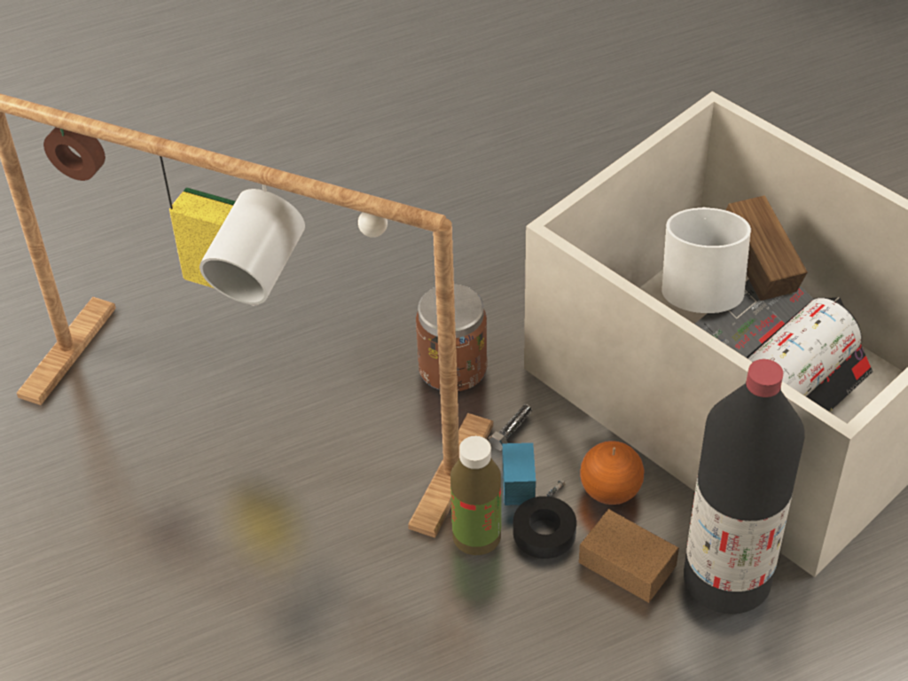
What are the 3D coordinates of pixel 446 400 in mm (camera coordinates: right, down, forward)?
(-7, 59, 1568)

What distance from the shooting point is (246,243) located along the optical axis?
1.438 meters

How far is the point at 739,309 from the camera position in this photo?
1.675 metres

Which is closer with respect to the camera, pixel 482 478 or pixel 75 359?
pixel 482 478

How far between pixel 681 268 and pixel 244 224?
466mm

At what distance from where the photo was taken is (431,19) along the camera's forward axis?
2217mm

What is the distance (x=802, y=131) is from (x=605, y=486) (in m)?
0.670

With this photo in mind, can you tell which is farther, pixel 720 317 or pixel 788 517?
pixel 720 317

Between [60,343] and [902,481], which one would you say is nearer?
[902,481]

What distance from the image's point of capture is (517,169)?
200.1 cm

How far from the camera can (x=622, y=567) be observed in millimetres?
1552

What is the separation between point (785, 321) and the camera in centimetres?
168.2

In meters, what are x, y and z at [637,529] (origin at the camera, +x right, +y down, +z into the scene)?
(0.183, 0.190, 1.582)

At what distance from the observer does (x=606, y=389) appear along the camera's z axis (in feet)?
5.482

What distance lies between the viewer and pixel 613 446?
5.319ft

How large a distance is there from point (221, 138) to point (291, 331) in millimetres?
362

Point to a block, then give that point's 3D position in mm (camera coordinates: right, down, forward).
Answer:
(518,473), at (66, 136, 1625)

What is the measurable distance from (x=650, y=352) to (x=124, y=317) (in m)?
0.640
